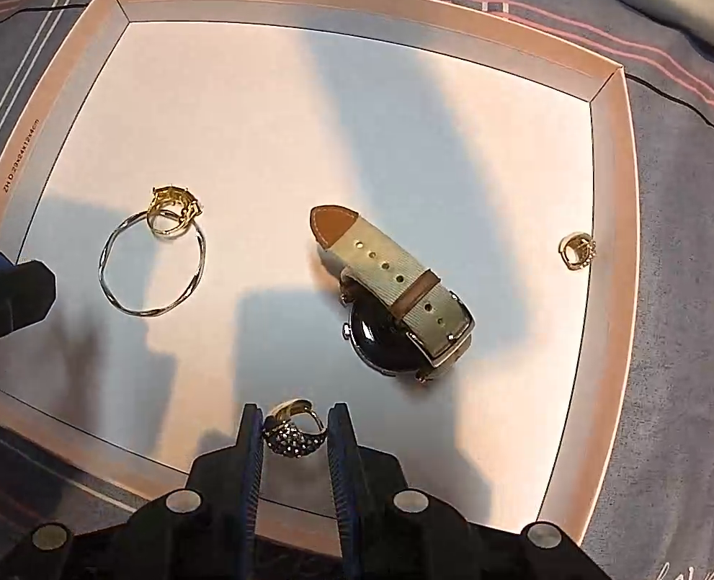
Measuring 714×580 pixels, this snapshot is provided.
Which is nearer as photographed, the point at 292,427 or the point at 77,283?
the point at 292,427

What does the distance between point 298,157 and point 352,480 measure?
153 millimetres

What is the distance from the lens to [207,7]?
205mm

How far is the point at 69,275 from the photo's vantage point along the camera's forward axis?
183 mm

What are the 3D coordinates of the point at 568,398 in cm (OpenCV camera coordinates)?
(9.7, 4.7, 18.1)

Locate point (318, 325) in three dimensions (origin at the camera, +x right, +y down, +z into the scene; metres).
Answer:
(-0.016, 0.015, 0.182)

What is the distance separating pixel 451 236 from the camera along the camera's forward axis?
0.632ft

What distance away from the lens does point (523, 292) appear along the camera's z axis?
0.189m

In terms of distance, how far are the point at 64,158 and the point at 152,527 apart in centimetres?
21.5

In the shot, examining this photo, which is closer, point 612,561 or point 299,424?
point 299,424

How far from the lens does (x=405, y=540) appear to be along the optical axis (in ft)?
0.236

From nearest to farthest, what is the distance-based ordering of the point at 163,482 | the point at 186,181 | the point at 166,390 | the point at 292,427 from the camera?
the point at 292,427, the point at 163,482, the point at 166,390, the point at 186,181

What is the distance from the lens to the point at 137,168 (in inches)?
7.68

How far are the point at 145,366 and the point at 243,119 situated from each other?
0.414 feet

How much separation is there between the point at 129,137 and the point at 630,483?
0.308 metres

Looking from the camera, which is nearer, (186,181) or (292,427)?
(292,427)

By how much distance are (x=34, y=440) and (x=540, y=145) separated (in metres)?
0.268

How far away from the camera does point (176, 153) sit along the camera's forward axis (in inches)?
7.76

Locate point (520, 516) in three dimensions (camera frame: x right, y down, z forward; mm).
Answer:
(76, 99, 170)

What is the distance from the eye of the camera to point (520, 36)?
18.6 cm

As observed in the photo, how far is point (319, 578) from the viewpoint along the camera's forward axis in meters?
0.164

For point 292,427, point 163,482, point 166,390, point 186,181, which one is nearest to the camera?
point 292,427

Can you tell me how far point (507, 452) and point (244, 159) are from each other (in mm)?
177
